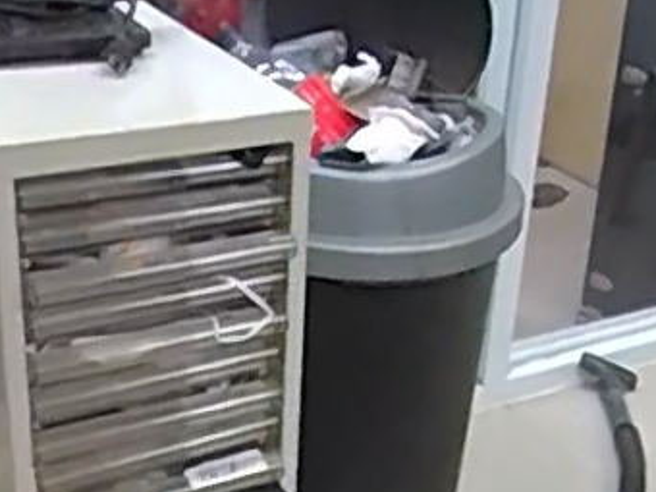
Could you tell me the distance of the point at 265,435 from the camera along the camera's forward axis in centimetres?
113.4

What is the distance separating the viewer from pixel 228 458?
111.7 centimetres

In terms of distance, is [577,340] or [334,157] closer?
[334,157]

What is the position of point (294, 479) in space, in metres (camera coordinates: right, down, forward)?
(-0.033, 0.231, 1.151)

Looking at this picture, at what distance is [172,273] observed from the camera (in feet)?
3.338

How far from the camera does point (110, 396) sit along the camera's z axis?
1065 millimetres

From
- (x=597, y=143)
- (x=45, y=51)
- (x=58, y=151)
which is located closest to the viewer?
(x=58, y=151)

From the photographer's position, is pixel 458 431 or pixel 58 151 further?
pixel 458 431

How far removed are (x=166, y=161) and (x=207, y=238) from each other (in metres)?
0.108

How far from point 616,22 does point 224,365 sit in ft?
5.342

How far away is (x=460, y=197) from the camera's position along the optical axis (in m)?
1.215

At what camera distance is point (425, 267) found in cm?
119.7

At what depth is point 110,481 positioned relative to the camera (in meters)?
1.139

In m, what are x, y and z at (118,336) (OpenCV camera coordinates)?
(-0.183, 0.079, 1.025)

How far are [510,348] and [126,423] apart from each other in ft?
3.107

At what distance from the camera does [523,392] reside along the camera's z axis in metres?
1.930

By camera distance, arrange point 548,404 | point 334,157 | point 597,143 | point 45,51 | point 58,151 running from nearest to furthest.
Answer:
1. point 58,151
2. point 45,51
3. point 334,157
4. point 548,404
5. point 597,143

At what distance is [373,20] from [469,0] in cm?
11.7

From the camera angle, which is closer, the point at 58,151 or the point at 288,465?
the point at 58,151

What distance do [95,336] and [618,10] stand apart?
1750 mm

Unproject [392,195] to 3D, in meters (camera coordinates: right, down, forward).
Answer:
(0.065, -0.050, 1.166)

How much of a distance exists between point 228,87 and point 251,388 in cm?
29.5

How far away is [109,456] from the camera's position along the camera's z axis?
106.7cm
